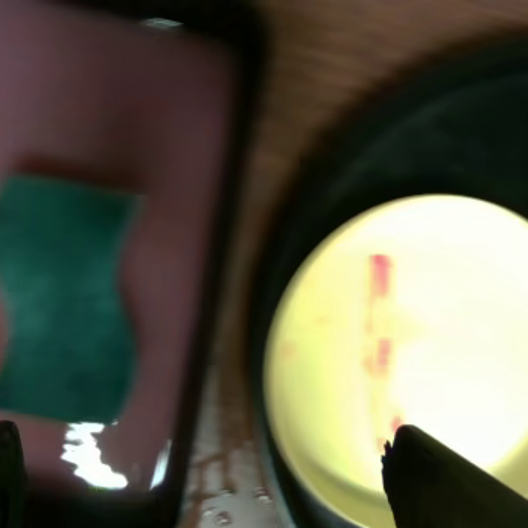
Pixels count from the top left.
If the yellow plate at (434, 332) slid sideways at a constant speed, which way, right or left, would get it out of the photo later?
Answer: Left
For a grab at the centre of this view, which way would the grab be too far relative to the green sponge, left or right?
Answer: Right
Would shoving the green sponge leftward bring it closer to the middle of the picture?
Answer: No
